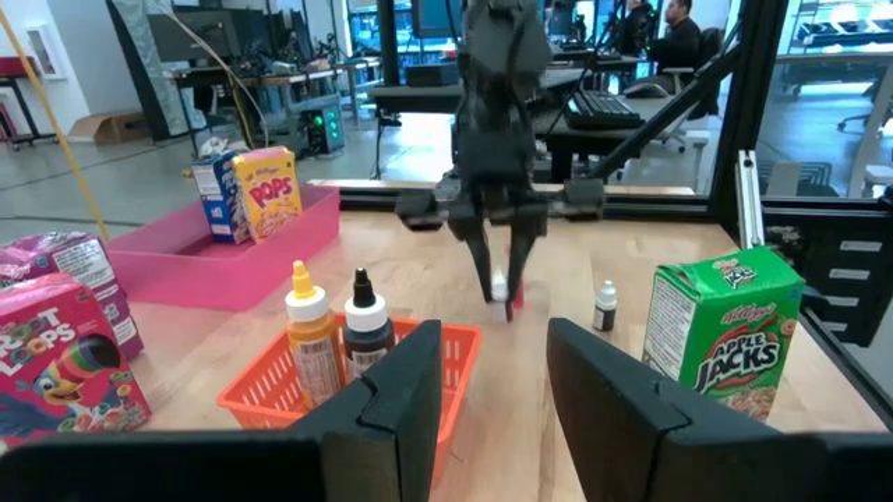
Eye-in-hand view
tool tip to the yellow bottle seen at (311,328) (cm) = 22.9
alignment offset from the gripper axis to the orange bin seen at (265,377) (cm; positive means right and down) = (-14.3, +13.7)
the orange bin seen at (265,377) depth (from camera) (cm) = 32.3
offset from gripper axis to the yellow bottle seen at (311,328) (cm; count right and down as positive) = (-10.6, +9.8)
